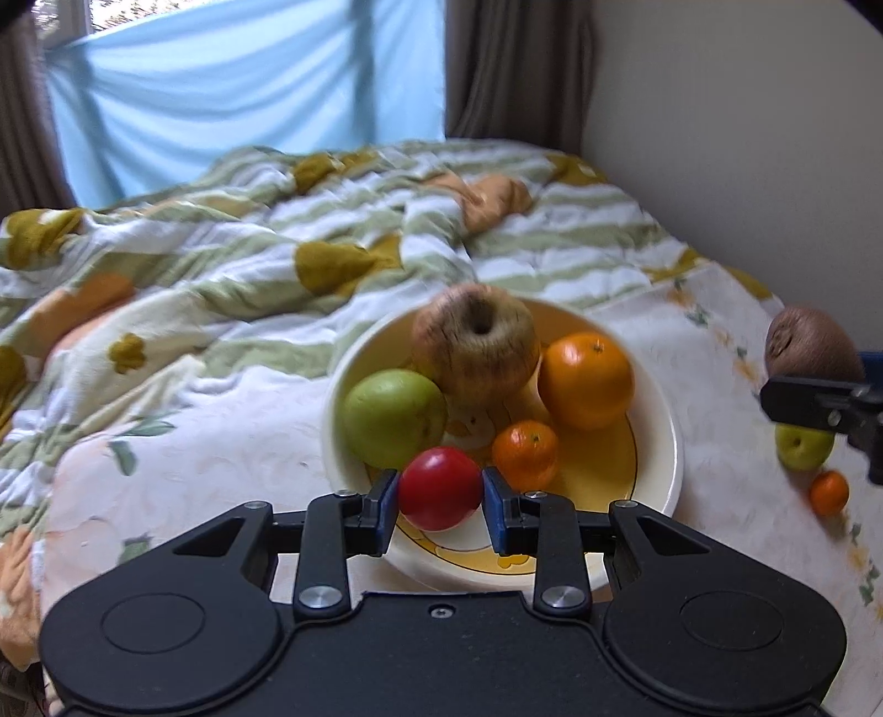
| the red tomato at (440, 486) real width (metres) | 0.03 |
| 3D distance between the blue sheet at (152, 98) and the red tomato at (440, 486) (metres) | 1.44 |
